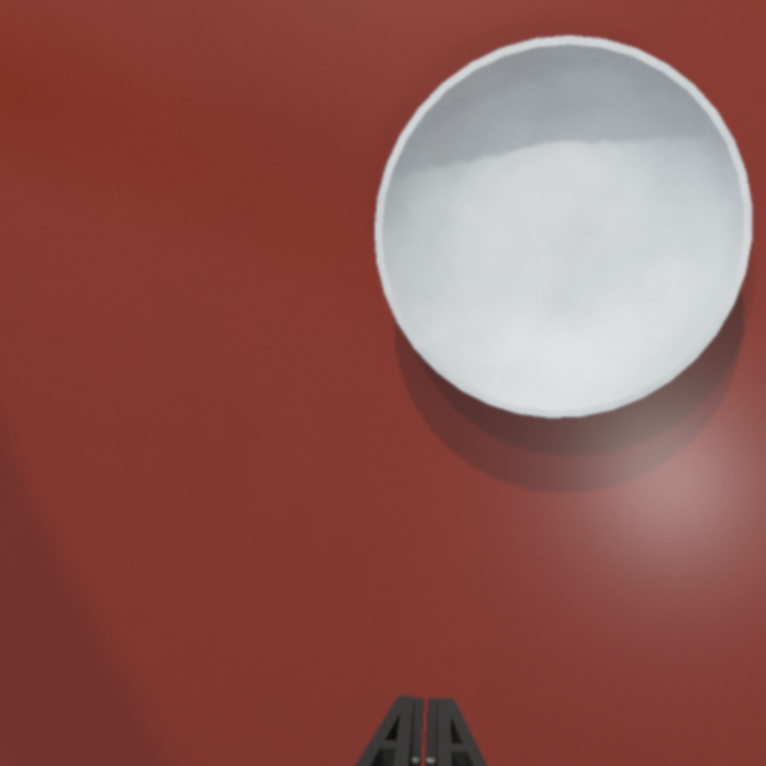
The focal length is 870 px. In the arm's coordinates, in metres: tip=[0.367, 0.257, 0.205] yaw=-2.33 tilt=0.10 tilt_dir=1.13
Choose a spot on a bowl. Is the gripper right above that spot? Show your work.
Bowl: pixel (562, 227)
Where the gripper would land: (491, 423)
Error right in the picture ≈ 0.027 m
Error up in the picture ≈ 0.093 m
Picture right, in the arm's axes = (cos(yaw), sin(yaw)) = (cos(-2.33), sin(-2.33)) = (-0.688, -0.725)
Picture up, in the arm's axes = (-sin(yaw), cos(yaw)) = (0.725, -0.688)
Move = error right × picture right + error up × picture up = 0.027 × (-0.688, -0.725) + 0.093 × (0.725, -0.688) = (0.049, -0.084) m
New position = tip + move = (0.367, 0.257) + (0.049, -0.084) = (0.416, 0.173) m
Distance to move = √(0.049² + (-0.084)²) = 0.097 m
Lined up (within 0.02 m)? 0.097 ≥ 0.02, so no
